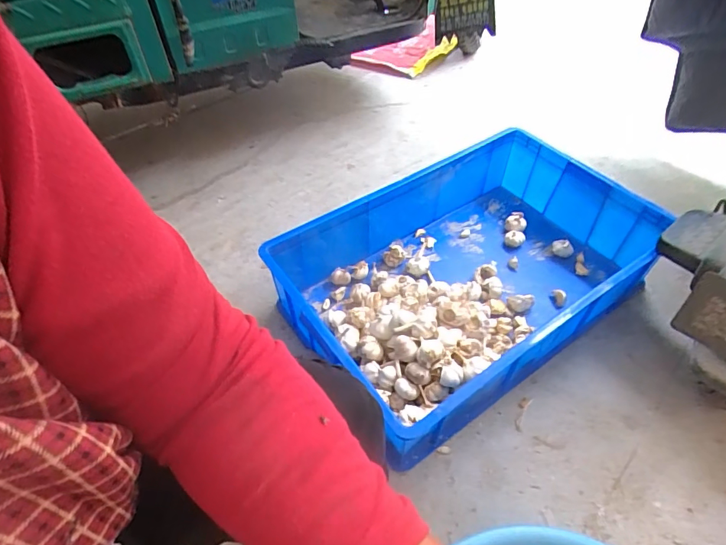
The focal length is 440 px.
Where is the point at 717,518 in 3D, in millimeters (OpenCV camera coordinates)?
(531, 368, 664)

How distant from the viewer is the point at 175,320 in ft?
0.762

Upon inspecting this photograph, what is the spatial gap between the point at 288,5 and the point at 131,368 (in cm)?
101.2

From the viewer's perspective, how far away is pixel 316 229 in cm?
87.8

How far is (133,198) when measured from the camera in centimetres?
21.8

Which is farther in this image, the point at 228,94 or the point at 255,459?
the point at 228,94

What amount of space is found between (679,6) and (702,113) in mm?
276

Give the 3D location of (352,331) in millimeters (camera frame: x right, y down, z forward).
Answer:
(-20, 109, 811)

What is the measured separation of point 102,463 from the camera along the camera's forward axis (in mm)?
205

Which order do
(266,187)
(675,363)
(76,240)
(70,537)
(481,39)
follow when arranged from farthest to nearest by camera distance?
(481,39) → (266,187) → (675,363) → (70,537) → (76,240)

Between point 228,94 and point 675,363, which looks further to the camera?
point 228,94

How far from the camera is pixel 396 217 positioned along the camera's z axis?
39.24 inches

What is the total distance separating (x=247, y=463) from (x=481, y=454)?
59.5 cm

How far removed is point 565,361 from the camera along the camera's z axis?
848 mm

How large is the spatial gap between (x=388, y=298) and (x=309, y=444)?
64.8cm

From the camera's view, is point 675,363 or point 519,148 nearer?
point 675,363

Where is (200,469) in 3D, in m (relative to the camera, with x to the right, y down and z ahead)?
(-0.091, 0.111, 0.247)

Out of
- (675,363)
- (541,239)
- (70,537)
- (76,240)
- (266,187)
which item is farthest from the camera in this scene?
(266,187)

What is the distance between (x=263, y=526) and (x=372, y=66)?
4.933ft

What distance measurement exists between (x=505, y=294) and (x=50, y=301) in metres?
0.852

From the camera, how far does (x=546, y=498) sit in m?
0.692

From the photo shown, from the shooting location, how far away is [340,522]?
22.5cm

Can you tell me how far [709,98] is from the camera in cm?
112.5
